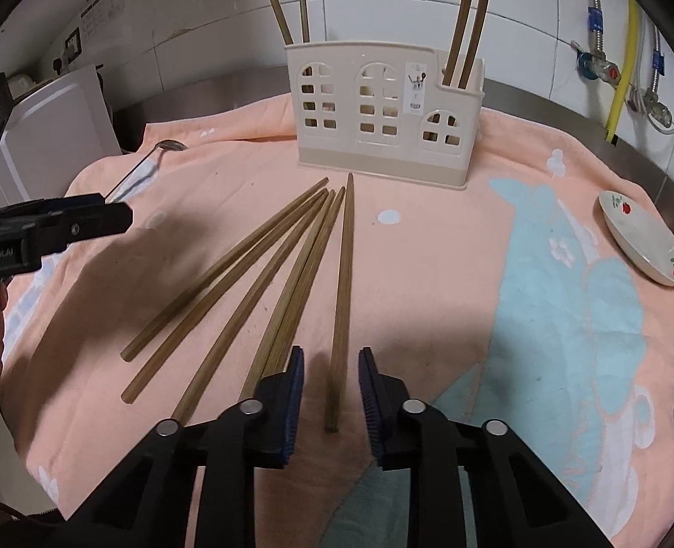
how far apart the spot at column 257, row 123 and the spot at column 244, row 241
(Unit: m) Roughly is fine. ~0.23 meters
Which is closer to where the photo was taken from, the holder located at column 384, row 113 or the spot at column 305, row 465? The spot at column 305, row 465.
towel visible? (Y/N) Y
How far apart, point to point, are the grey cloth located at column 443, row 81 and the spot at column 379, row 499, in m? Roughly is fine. I can't tell, because I don't see any grey cloth.
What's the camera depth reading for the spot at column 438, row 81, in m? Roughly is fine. That's 0.19 meters.
